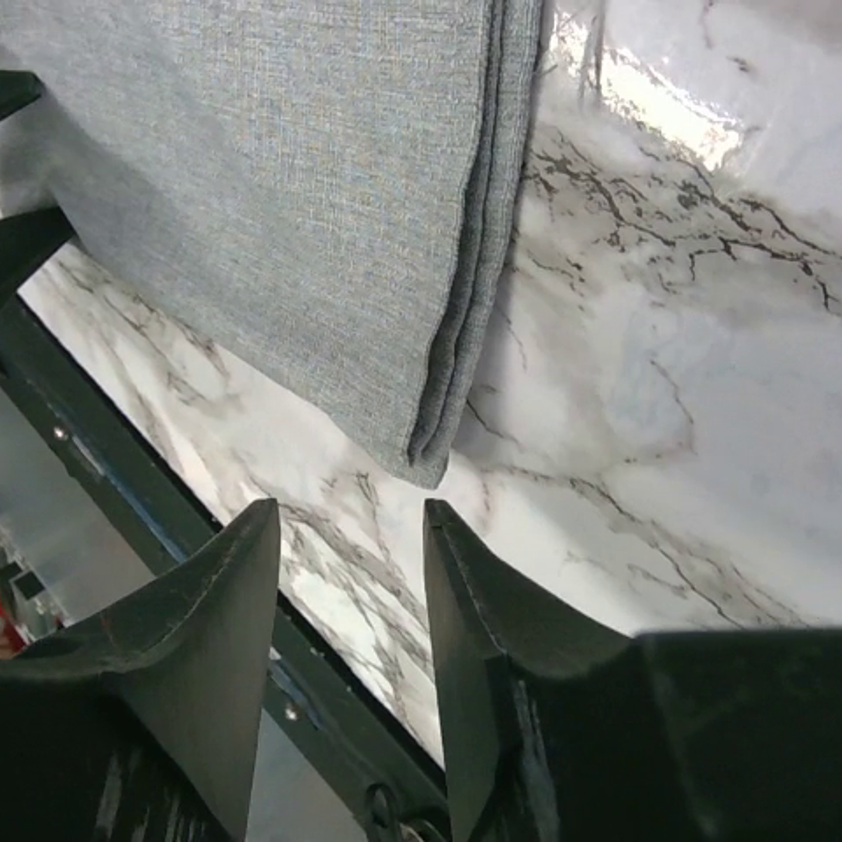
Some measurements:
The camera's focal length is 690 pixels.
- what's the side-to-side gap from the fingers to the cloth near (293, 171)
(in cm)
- Left: 1.6 cm.
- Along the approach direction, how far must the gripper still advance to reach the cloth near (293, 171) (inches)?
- 3.7 in.
